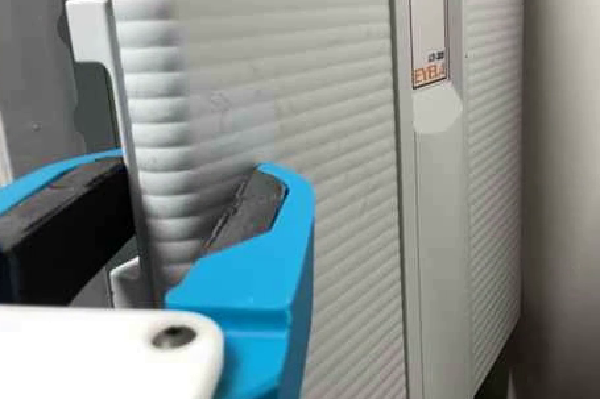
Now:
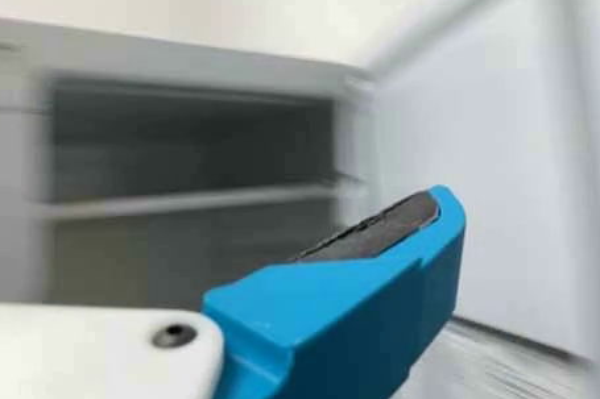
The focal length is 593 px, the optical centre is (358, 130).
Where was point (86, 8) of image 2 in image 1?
out of view
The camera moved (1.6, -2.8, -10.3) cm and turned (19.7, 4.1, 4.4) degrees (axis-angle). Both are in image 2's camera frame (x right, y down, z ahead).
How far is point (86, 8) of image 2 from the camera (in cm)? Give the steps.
In image 1: out of view, so can't triangulate
Estimated depth: about 62.7 cm
